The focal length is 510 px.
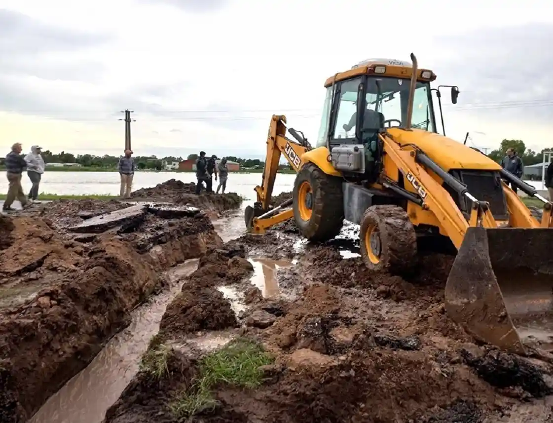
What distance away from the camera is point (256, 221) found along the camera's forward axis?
10414 mm

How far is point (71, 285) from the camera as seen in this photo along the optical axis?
4770 mm

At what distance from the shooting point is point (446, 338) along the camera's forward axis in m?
4.39

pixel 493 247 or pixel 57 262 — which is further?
pixel 57 262

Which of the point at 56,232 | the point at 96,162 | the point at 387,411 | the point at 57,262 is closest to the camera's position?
the point at 387,411

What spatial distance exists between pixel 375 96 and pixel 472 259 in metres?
4.11

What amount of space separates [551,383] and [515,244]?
5.51ft

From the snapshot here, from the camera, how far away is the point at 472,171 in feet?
20.7

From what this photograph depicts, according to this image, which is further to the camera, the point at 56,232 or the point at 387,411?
the point at 56,232

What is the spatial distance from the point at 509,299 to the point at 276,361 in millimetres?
2624

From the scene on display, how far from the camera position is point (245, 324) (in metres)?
4.88

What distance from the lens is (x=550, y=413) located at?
133 inches

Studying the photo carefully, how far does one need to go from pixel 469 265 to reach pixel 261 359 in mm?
2136

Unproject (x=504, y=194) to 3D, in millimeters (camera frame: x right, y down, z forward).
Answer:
(2825, -207, 6293)

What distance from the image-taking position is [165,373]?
132 inches

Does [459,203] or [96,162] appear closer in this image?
[459,203]

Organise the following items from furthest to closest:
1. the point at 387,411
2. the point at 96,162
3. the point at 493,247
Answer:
1. the point at 96,162
2. the point at 493,247
3. the point at 387,411

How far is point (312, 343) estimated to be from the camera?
153 inches

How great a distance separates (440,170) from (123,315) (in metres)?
4.02

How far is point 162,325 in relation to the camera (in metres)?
4.89

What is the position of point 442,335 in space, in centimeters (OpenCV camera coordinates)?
(146, 109, 449)

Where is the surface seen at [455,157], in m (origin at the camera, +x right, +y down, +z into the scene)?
(2.22, -0.67, 6.32)

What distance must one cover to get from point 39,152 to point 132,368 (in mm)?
11926
